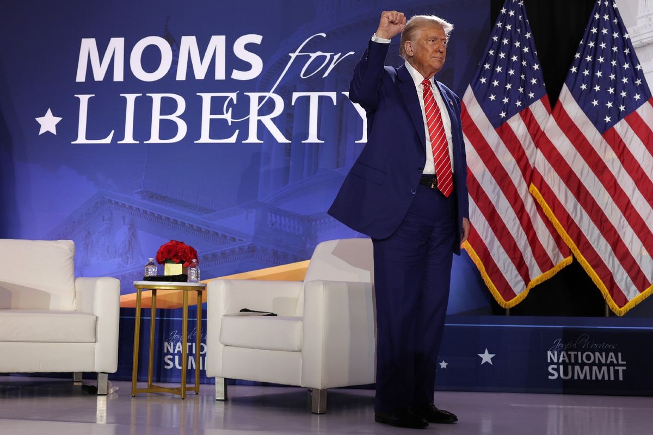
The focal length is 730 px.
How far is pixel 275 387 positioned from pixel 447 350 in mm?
1031

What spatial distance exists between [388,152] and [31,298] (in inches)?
92.1

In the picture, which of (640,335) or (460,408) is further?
(640,335)

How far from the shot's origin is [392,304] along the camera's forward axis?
282 centimetres

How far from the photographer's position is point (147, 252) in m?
5.23

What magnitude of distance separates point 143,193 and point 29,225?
2.96 feet

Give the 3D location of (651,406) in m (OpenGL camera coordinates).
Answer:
(1.64, -0.96, -3.68)

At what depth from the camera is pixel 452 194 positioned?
294 cm

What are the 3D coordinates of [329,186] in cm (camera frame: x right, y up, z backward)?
(2, 22, -509)

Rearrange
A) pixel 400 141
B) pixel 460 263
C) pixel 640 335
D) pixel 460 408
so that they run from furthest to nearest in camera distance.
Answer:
pixel 460 263 → pixel 640 335 → pixel 460 408 → pixel 400 141

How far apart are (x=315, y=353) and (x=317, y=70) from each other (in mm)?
2653

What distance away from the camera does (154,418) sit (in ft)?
9.65

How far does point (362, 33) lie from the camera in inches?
205

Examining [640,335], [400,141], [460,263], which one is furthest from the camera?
[460,263]

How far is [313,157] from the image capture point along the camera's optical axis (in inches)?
202

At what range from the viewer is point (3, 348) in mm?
3555

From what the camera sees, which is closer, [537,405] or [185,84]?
[537,405]

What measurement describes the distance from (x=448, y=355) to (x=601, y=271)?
1170 mm

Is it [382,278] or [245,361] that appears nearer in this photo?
[382,278]

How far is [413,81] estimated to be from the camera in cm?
289

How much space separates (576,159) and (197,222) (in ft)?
8.61

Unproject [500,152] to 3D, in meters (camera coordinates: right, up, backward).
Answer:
(1.14, 0.42, -4.75)

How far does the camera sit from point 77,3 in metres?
5.55
